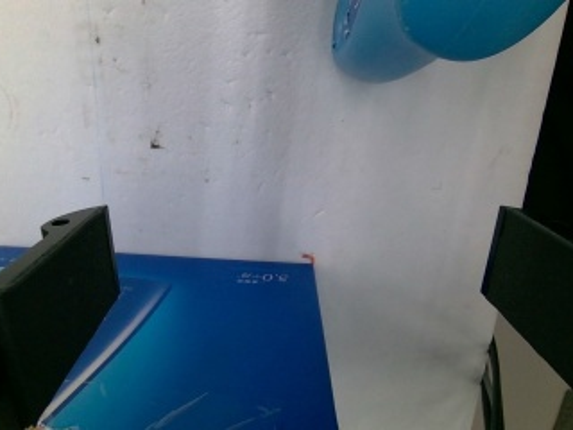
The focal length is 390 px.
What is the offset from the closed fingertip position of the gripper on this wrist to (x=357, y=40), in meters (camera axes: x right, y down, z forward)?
(0.029, -0.083, 0.071)

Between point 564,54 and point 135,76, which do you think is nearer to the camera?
point 135,76

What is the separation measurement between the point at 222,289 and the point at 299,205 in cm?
8.1

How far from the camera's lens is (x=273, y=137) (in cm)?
26.3

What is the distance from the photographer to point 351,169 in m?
0.270

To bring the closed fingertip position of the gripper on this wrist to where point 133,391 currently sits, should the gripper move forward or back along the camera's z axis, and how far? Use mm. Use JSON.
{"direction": "forward", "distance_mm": 38}

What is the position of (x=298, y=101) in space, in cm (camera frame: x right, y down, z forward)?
(0.7, -7.5, 25.7)

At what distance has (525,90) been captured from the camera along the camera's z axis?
25.7 centimetres

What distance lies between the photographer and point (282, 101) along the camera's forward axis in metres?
0.257

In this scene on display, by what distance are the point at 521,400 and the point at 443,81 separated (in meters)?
1.099

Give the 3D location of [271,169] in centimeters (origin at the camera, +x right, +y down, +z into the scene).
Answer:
(-1.1, -3.2, 26.9)

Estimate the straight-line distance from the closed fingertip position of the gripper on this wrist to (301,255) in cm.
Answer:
17.7

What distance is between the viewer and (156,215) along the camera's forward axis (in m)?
0.277

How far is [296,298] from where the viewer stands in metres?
0.234

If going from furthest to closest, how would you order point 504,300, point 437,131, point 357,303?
point 357,303, point 437,131, point 504,300

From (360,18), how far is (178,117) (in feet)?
0.463

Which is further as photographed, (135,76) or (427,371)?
(427,371)

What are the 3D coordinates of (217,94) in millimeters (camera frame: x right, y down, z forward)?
(-46, -80, 255)

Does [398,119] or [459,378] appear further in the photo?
[459,378]

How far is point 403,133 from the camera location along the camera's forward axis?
26.4 centimetres

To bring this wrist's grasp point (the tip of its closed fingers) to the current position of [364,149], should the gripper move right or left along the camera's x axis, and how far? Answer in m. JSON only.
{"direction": "right", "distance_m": 0.049}

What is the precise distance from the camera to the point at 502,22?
0.106 meters

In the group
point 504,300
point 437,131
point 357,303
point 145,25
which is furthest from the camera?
point 357,303

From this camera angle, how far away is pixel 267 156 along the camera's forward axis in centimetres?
26.7

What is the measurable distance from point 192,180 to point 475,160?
19.4 centimetres

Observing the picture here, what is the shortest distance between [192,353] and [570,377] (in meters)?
0.142

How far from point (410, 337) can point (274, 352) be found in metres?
0.163
